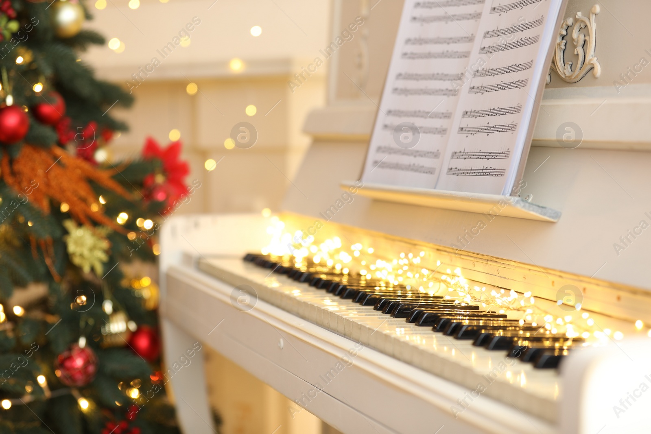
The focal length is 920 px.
Edge to edge, the carved white scrollwork ornament located at (580, 48) spans 0.3 ft.
The length of the carved white scrollwork ornament located at (580, 48) is about 0.6 ft.
